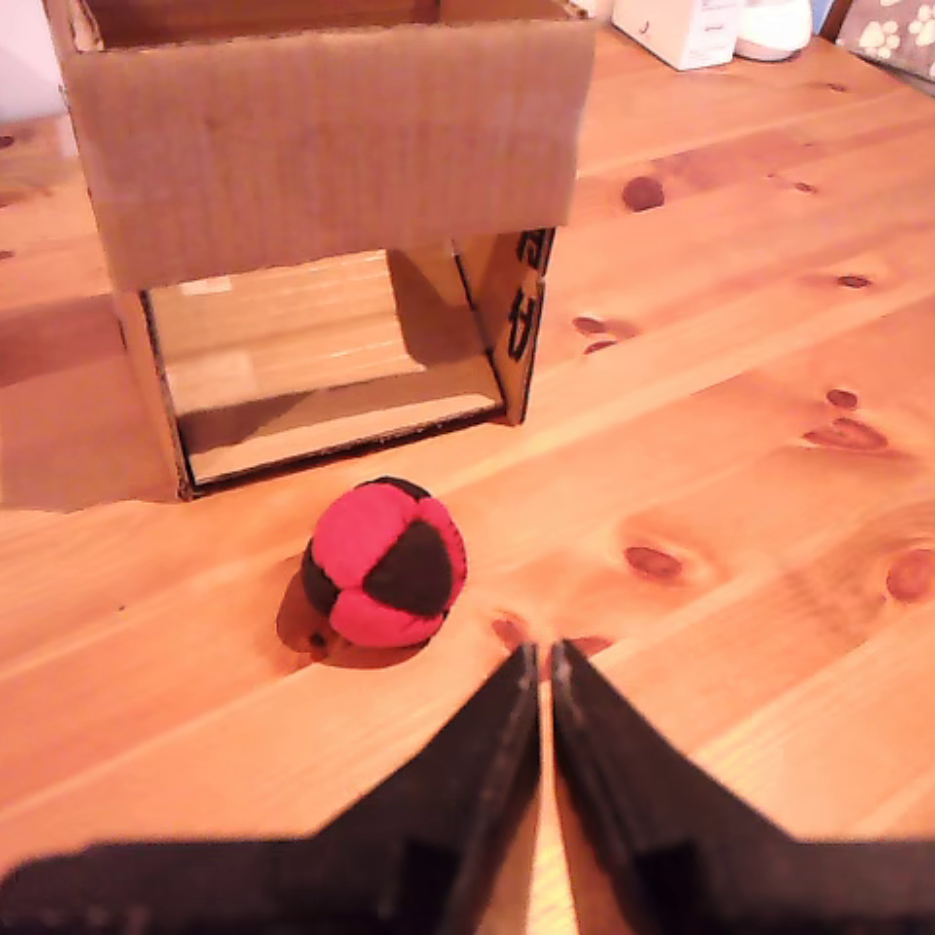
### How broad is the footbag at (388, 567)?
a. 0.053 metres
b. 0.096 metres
a.

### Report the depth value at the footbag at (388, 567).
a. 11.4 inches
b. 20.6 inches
a.

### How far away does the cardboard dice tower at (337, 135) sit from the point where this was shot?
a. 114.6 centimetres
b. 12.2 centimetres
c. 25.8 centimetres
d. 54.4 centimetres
c.

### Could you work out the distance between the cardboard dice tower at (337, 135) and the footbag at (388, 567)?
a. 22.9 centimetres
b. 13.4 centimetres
b.

